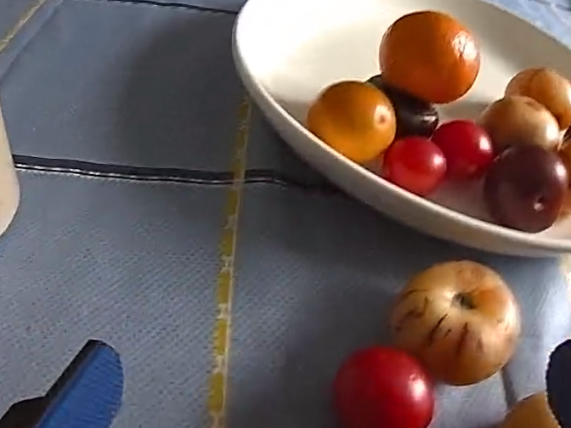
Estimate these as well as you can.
Prompt: Relative to the large orange located at (x=427, y=53), is steering to the left a move toward or away from it?
Response: away from

Prompt: Counting pixel columns from the left edge, does the large orange located at (x=427, y=53) come after the middle column?
Response: yes

